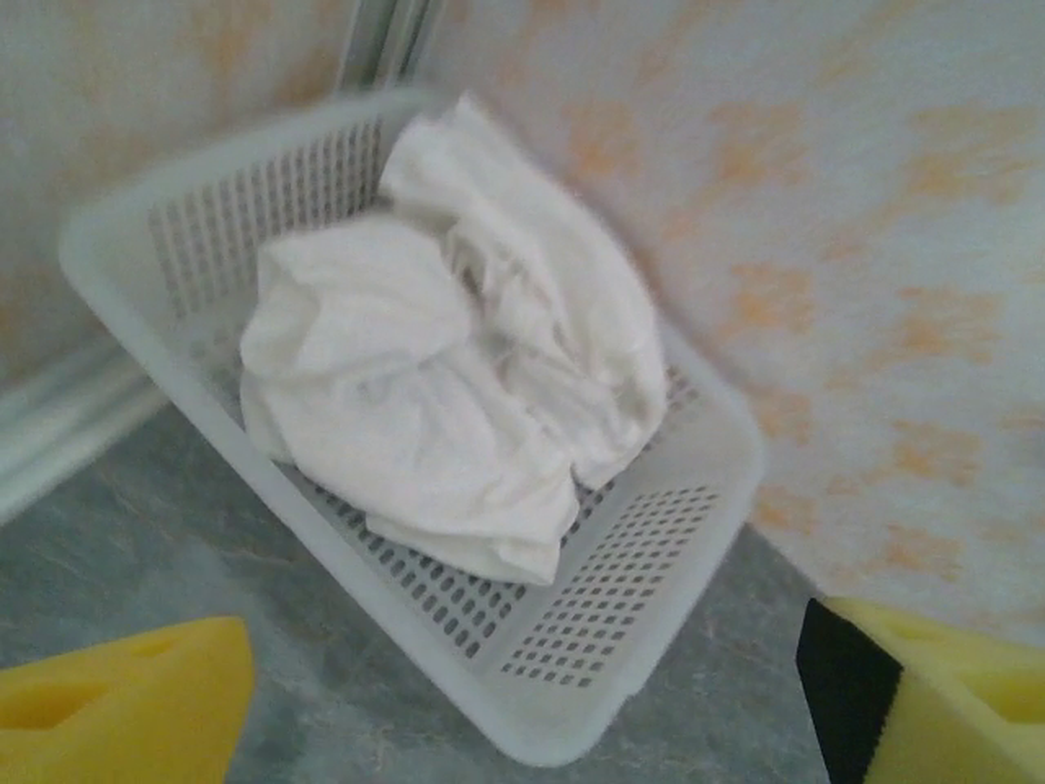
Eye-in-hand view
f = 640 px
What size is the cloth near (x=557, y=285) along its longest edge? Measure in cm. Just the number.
25.8

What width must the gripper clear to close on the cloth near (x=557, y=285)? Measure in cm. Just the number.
10.0

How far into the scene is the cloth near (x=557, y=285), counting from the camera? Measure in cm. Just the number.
40.5

